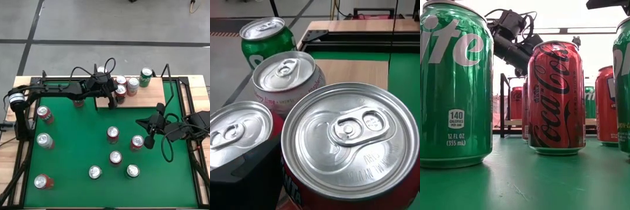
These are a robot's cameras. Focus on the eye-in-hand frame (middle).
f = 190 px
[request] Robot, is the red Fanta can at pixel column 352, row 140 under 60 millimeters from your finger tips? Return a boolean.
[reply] true
